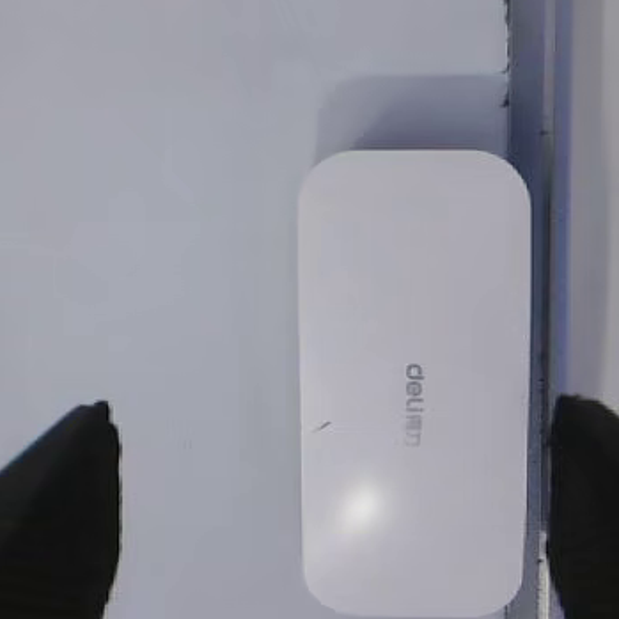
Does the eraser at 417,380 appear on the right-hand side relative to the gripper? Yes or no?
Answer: Yes
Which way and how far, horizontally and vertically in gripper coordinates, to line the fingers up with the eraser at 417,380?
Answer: Right by 2.5 centimetres, down by 4.7 centimetres
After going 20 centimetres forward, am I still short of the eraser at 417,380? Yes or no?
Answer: No
